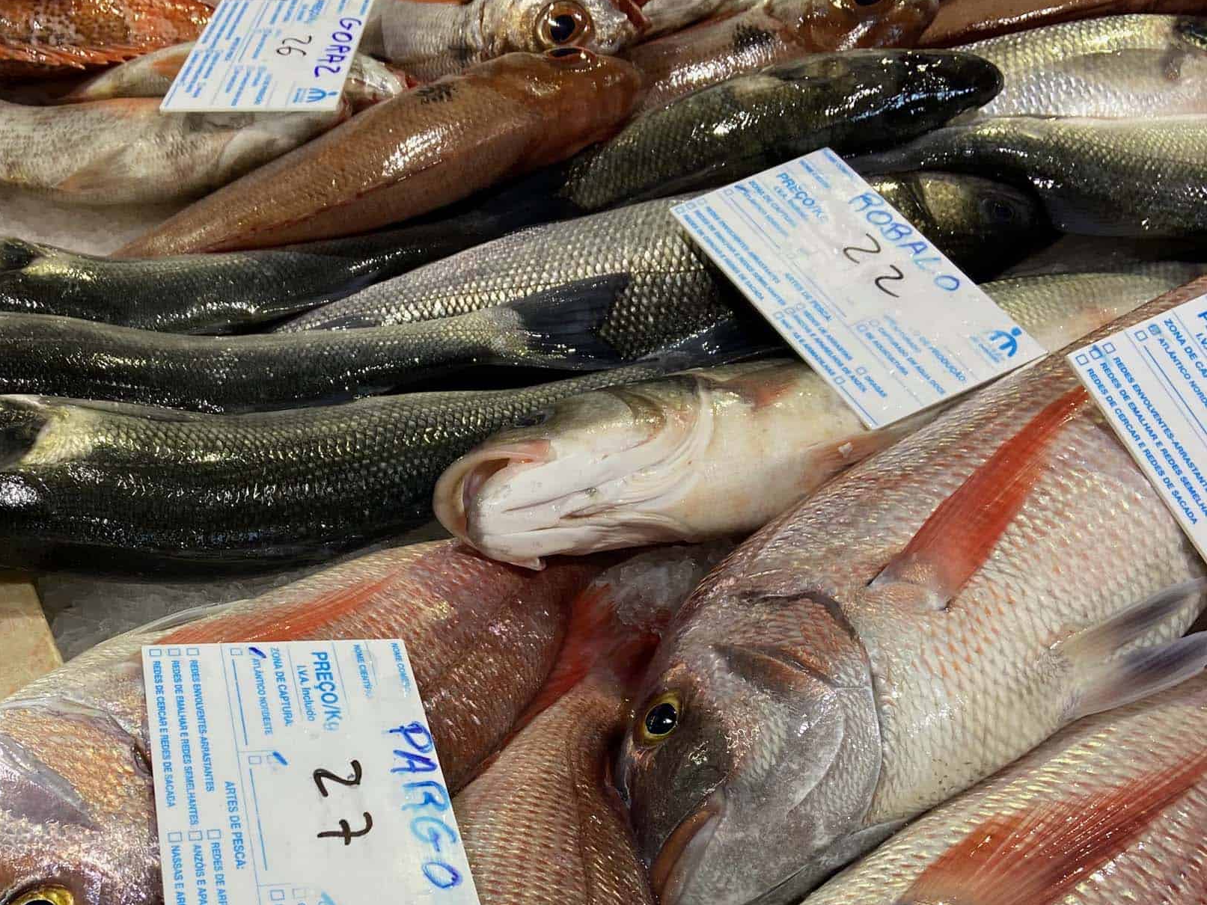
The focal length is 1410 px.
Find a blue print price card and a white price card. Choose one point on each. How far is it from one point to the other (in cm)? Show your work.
Blue print price card: at (310, 853), depth ≈ 43.6 cm
White price card: at (854, 289), depth ≈ 60.2 cm
Offset across the image ≈ 29.3 cm
Depth offset = 60.2 − 43.6 = 16.6 cm
Distance = √(offset across the image² + depth offset²) = √(29.3² + 16.6²) = 33.7 cm
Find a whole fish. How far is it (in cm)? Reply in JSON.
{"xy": [134, 280], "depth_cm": 69.8}
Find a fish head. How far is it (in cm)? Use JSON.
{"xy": [747, 754], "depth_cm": 46.3}
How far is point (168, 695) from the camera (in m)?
0.465
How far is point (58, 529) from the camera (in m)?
0.565
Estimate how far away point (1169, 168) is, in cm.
67.7
